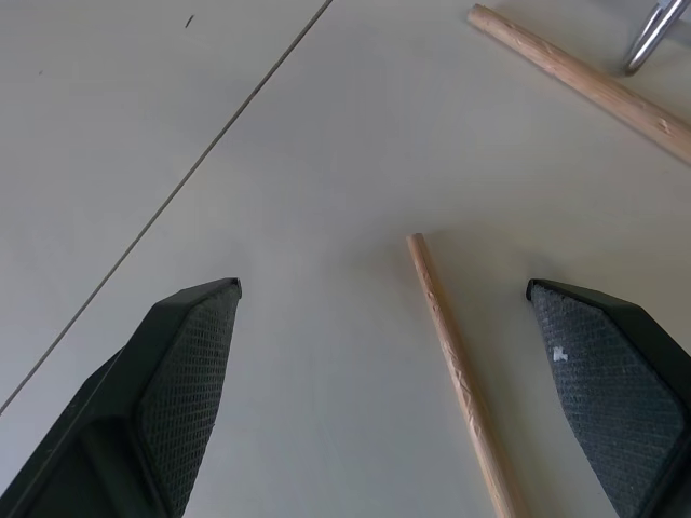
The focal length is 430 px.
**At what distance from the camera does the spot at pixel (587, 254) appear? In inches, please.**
It's roughly 3.9 in from the lens.

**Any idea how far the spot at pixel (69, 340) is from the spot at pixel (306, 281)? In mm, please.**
Estimated: 82 mm.

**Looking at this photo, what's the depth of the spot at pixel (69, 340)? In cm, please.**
Estimated at 13.3 cm.

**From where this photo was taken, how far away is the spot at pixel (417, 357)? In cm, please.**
Maybe 10.3 cm.

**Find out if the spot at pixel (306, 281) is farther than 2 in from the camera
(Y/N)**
Y

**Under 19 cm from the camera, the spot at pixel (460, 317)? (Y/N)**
Y

